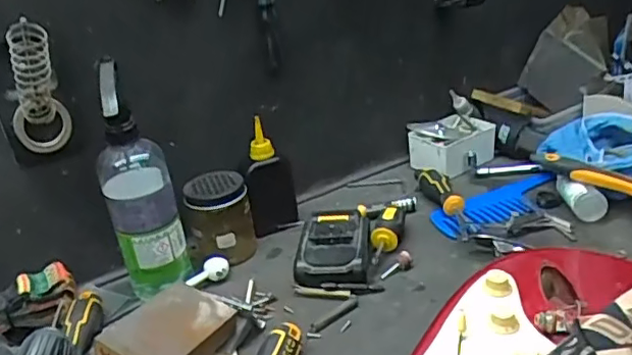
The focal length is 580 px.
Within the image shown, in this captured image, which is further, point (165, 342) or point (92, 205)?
point (92, 205)

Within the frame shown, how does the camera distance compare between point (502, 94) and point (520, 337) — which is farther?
point (502, 94)

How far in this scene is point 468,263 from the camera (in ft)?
1.963

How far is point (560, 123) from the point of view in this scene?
0.784 meters

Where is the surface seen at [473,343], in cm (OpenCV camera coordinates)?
(11.8, 12.5, 43.5)

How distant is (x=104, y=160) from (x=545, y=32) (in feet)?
2.109

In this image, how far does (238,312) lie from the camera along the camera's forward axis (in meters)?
0.530

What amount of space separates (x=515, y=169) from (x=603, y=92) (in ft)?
0.601

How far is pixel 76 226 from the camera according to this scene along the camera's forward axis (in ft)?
2.066

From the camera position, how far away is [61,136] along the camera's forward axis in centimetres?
56.4

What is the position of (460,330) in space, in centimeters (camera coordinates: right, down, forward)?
(11.0, 11.6, 44.2)

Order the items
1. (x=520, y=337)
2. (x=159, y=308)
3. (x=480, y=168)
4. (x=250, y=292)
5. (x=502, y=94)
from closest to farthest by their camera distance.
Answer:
1. (x=520, y=337)
2. (x=159, y=308)
3. (x=250, y=292)
4. (x=480, y=168)
5. (x=502, y=94)

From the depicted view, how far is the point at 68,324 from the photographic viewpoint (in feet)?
1.826

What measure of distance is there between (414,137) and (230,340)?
1.328 ft

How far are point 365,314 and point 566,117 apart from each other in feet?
1.431

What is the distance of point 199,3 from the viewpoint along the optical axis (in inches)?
24.28

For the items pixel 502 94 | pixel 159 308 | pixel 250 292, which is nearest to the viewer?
pixel 159 308

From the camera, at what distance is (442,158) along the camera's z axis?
77.7 cm

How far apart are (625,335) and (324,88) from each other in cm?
62.0

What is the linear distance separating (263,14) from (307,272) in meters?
0.302

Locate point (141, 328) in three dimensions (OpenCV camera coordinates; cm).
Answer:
(-14.5, 12.6, 48.1)

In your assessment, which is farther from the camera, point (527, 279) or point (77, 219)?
point (77, 219)

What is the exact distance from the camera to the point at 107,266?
0.650m
